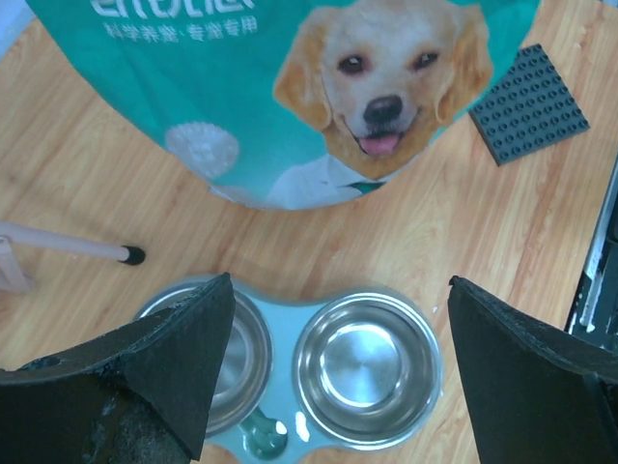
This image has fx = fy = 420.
<question>Does the point at (198, 361) lie farther from the camera than the point at (373, 420)?</question>
<answer>no</answer>
<question>Does the point at (495, 303) lie farther from the camera than the point at (54, 296)?</question>
<answer>no</answer>
<question>What's the distance from my viewpoint to the point at (263, 231) (centimetres)? Reply in plain English.</question>
<answer>About 45.7cm from the camera.</answer>
<question>Distance, the point at (373, 420) to the point at (198, 361) (centimetres)? Reply in plain English.</question>
<answer>Estimated: 31.2cm.</answer>
<question>Is the point at (29, 206) out past 94cm from the camera?</question>
<answer>no</answer>
<question>What's the depth to the point at (131, 175) (centimetres)? Reply in plain English.</question>
<answer>Somewhere near 47.5cm.</answer>
<question>In the actual world, the point at (263, 231) is how far from the point at (495, 303) (centimetres)? Reply in plain English.</question>
<answer>Roughly 35.9cm.</answer>
<question>What distance separates the point at (131, 175) from the point at (29, 206) (centimetres)? Reply in plain English.</question>
<answer>Approximately 10.9cm.</answer>
